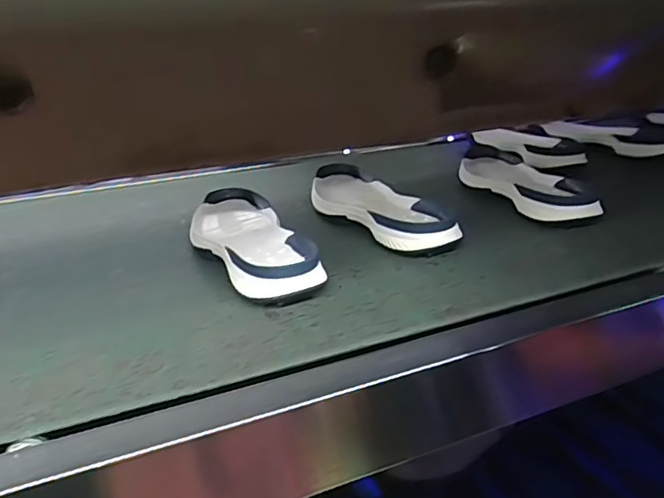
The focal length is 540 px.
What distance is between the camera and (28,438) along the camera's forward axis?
0.404m

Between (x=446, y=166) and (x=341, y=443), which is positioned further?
(x=446, y=166)

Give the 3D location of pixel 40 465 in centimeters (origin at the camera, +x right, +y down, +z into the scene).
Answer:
(-20.2, 15.0, 37.4)

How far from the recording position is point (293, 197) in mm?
952

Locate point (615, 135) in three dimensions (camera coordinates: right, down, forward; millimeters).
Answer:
(633, -253, 1205)

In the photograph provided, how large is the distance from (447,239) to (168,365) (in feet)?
1.196

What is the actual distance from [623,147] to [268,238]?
89.4 centimetres

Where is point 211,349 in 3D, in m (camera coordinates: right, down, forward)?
(-0.111, 0.092, 0.496)

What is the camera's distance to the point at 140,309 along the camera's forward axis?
572 millimetres

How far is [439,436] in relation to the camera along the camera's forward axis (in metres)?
0.833

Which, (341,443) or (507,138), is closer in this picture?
(341,443)

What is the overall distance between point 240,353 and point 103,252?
0.325 meters

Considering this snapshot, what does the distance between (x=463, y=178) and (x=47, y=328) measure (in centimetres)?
69.0

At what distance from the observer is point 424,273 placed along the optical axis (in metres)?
0.633

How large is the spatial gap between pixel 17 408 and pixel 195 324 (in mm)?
166

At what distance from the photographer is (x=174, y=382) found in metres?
0.453

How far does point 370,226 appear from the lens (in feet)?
2.393

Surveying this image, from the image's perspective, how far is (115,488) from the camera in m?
0.778

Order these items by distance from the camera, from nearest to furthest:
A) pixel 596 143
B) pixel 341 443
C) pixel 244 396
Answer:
pixel 244 396 < pixel 341 443 < pixel 596 143

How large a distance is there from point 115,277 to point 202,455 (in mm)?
341

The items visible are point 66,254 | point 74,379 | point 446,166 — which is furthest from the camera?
point 446,166

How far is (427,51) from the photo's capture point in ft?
0.787
